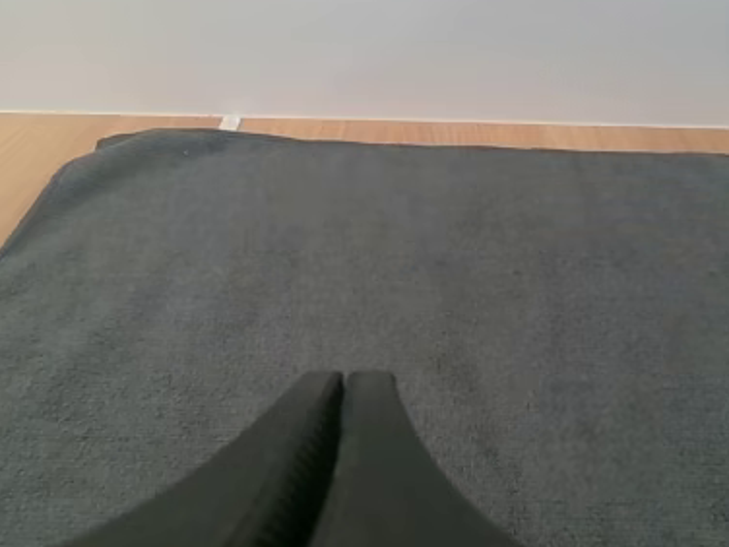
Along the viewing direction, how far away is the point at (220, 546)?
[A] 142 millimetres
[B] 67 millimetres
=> [B] 67 millimetres
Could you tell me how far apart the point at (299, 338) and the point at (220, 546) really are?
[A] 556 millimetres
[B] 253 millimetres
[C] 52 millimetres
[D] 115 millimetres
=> [B] 253 millimetres
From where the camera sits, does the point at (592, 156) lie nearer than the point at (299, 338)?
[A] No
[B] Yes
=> [A] No
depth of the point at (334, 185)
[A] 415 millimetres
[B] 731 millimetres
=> [A] 415 millimetres
